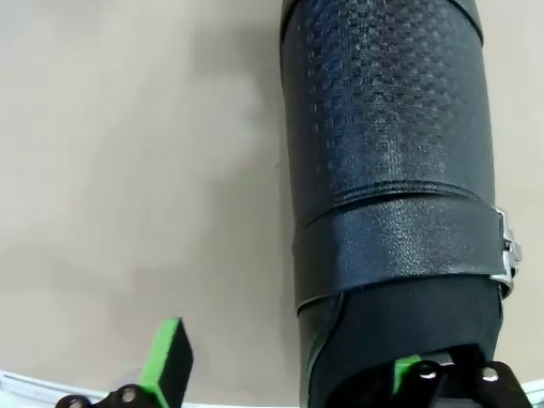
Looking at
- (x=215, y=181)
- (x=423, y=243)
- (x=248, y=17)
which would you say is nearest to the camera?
(x=423, y=243)

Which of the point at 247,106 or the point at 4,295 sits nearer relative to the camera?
the point at 247,106

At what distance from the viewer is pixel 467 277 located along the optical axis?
0.097m

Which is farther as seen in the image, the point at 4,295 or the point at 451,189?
the point at 4,295

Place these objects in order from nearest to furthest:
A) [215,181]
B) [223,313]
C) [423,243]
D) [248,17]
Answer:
[423,243] < [248,17] < [215,181] < [223,313]

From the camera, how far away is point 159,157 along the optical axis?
0.558 feet

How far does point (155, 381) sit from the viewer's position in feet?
0.339

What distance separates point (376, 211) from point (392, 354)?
39 millimetres

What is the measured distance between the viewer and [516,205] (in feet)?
0.600

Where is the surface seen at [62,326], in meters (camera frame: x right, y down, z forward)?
(-0.123, 0.071, 0.197)

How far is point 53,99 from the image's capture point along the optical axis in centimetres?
15.9

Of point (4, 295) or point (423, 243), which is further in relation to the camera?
point (4, 295)

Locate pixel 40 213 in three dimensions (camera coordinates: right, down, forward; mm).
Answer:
(-119, 4, 176)

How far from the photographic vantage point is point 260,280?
19.0 cm

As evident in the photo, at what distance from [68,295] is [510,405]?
20.8 centimetres

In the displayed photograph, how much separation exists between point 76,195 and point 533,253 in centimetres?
25.3

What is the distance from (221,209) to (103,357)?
120 mm

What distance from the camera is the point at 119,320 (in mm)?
196

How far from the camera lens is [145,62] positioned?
157 millimetres

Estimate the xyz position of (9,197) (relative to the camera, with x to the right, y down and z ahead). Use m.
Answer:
(-0.139, -0.004, 0.173)

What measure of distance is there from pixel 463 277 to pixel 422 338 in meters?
0.020

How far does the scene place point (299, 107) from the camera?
0.404 feet

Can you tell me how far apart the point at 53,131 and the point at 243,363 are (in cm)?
15.9
